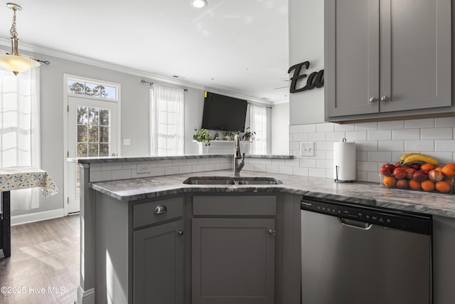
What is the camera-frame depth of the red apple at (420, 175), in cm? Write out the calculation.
Opposite edges: (412, 176), (428, 176)
True size parallel to the image plane ≈ 8.7 cm
Size in pixels = 428 − 412 = 16 px
Focal length ≈ 250 px
Distance = focal length × true size ÷ size in pixels = 250 × 8.7 ÷ 16 = 135.9 cm
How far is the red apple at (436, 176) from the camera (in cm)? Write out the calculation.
Opposite edges: (428, 176), (443, 176)
True size parallel to the image plane ≈ 8.2 cm
Size in pixels = 443 − 428 = 15 px
Distance = focal length × true size ÷ size in pixels = 250 × 8.2 ÷ 15 = 136.7 cm
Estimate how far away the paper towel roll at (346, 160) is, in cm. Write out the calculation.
Opposite edges: (344, 138), (344, 182)
True size parallel to the image plane ≈ 31.2 cm
Size in pixels = 182 − 138 = 44 px
Distance = focal length × true size ÷ size in pixels = 250 × 31.2 ÷ 44 = 177.3 cm
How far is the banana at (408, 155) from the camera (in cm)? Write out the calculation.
Opposite edges: (400, 161), (416, 152)
True size parallel to the image plane ≈ 11.6 cm
Size in pixels = √((416 − 400)² + (161 − 152)²) = 18 px
Distance = focal length × true size ÷ size in pixels = 250 × 11.6 ÷ 18 = 161.1 cm
